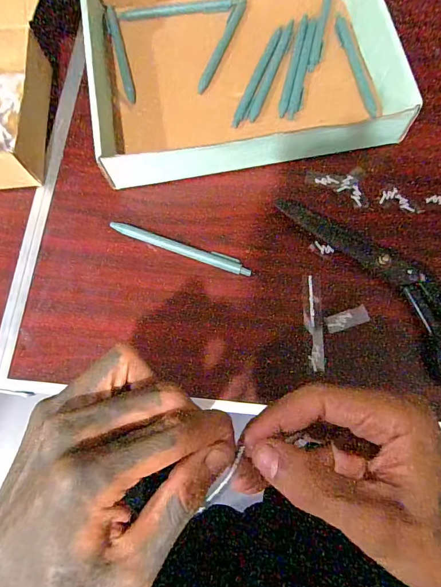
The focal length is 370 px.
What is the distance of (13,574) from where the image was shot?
0.167 meters

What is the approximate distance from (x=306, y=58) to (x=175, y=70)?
14.6cm

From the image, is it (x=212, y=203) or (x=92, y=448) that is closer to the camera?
(x=92, y=448)

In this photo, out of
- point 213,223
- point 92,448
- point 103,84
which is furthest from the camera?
point 103,84

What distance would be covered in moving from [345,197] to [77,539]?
1.152 feet

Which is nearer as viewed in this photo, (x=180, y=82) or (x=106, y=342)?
(x=106, y=342)

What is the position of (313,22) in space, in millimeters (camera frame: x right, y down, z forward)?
(105, -304, 420)

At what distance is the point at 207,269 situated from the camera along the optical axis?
0.359m

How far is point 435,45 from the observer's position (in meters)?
0.496

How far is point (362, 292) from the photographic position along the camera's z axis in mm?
345

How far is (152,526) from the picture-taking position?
16.9 cm

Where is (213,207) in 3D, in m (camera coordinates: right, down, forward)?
(-0.007, -0.087, 0.376)

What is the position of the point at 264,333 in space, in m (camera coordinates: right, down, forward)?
(0.041, 0.037, 0.346)

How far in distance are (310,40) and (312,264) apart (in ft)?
0.852

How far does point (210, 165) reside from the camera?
14.33 inches

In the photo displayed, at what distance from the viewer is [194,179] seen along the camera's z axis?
379 millimetres

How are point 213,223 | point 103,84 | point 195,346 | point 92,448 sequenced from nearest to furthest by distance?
point 92,448 → point 195,346 → point 213,223 → point 103,84

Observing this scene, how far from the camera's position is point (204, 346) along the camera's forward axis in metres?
0.339

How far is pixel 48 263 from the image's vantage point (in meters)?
0.366

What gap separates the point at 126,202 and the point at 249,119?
15.7 centimetres

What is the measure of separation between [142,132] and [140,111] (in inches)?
1.15

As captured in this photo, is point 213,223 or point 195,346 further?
point 213,223

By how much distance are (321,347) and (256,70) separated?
30.9 cm
